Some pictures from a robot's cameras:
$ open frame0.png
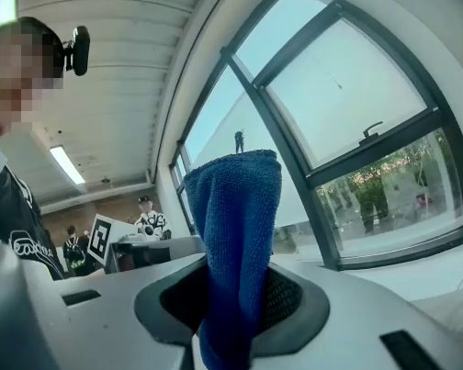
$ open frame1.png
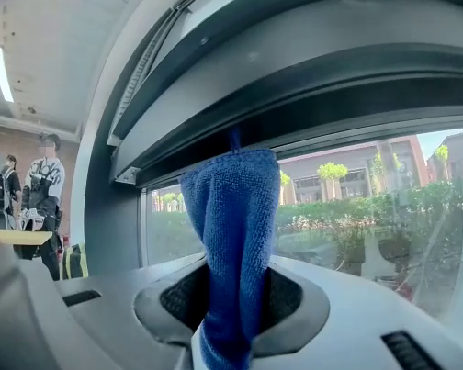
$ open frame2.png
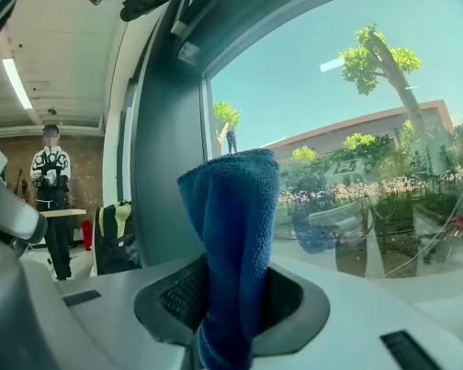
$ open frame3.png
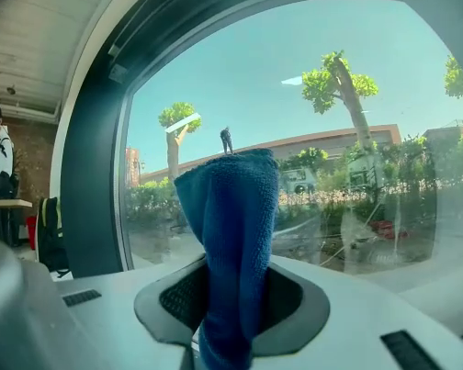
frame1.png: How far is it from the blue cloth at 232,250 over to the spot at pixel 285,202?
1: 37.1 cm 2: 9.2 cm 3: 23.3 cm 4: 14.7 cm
2: 9.2 cm
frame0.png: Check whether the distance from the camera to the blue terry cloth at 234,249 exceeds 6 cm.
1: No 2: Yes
2: Yes
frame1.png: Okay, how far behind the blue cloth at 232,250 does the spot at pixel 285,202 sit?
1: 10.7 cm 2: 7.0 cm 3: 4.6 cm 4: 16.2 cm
2: 7.0 cm
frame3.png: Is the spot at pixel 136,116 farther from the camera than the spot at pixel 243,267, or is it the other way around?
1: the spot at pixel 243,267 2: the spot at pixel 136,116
2: the spot at pixel 136,116
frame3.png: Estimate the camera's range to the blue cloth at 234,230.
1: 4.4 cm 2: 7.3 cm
2: 7.3 cm
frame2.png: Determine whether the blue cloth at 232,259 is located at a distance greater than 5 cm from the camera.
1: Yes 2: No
1: Yes
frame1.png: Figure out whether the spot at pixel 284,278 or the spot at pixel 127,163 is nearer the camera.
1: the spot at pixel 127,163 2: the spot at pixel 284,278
2: the spot at pixel 284,278
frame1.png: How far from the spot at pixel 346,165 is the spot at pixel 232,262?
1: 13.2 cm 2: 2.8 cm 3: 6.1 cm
1: 13.2 cm
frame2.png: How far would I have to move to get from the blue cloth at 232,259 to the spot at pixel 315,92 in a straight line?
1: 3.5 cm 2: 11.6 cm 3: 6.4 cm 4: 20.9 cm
4: 20.9 cm
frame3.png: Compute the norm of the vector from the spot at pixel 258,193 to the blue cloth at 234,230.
2.4 cm.
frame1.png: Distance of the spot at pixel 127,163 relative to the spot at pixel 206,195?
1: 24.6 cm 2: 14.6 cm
2: 14.6 cm
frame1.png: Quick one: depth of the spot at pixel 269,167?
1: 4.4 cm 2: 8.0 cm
2: 8.0 cm
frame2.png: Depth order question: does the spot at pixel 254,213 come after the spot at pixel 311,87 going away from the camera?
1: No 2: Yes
1: No
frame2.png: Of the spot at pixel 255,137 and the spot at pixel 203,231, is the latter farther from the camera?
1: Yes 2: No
2: No
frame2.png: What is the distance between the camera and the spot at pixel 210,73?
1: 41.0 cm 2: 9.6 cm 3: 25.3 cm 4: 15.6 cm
3: 25.3 cm
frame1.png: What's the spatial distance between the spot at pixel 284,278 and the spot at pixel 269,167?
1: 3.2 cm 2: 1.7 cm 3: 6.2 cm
3: 6.2 cm
